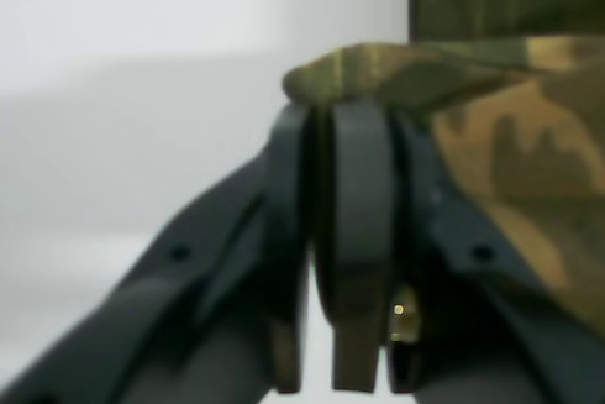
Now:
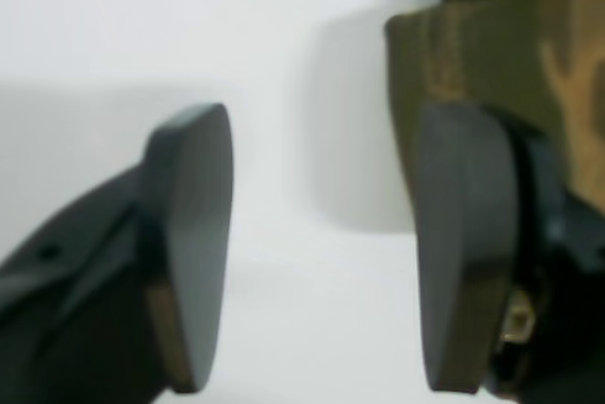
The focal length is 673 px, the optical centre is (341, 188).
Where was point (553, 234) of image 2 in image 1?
on the gripper
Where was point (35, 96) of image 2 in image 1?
[34, 137]
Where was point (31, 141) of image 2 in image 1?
[28, 179]
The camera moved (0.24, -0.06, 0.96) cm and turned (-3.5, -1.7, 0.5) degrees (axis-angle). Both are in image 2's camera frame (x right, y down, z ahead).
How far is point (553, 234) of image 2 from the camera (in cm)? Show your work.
Match in image 1: it moves with the camera, so can't triangulate
Estimated depth ≈ 8.4 cm
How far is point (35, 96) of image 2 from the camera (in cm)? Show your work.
Match in image 1: (34, 137)
Lens distortion: small
With the camera's turn undone = (34, 137) rotated by (3.5, 1.7, -0.5) degrees = (55, 99)
Disparity in x = 55 - 35 = 20 px
Pixels from centre = 55 - 341 = -286 px
Depth = (focal length · move right - pixels from centre · move ahead) / disparity = (673 · 0.24 - (-286) · 0.96) / 20 = (161.52 - (-274.56)) / 20 = 436.08 / 20 = 21.8 cm
